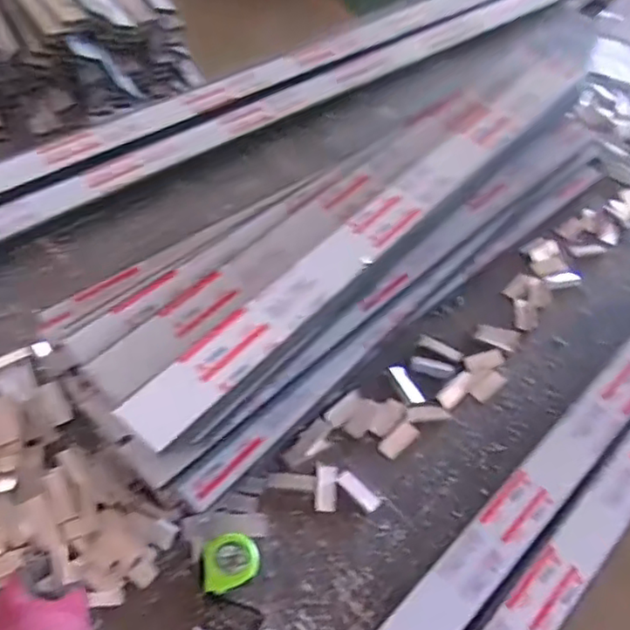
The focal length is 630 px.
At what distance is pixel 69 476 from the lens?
2.672 feet

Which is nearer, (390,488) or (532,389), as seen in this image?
(390,488)

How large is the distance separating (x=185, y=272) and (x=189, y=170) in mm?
461

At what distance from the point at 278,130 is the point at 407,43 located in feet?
1.974

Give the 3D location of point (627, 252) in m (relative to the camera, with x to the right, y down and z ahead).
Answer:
(0.602, -0.120, 1.207)

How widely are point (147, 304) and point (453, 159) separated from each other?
539mm

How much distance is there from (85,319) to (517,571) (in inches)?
25.58

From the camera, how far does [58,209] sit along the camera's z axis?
3.595ft

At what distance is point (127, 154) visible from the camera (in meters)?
1.242

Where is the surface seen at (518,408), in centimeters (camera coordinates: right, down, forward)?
(32.3, 14.9, 99.5)

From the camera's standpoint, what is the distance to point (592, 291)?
3.819ft

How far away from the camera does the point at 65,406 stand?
0.905 meters

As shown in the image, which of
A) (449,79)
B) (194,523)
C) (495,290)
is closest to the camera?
(194,523)

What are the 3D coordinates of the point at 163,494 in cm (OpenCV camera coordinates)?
(-18.2, 21.5, 75.3)

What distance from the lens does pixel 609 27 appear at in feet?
7.996

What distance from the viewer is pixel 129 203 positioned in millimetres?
1187

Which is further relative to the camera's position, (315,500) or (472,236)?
(472,236)

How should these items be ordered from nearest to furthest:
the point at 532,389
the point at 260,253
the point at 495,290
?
the point at 260,253
the point at 532,389
the point at 495,290

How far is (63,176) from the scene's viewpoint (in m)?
1.186

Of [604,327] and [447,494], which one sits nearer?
[447,494]

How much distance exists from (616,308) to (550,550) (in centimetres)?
49.2

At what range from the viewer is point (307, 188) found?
0.999m

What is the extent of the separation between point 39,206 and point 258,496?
648 millimetres
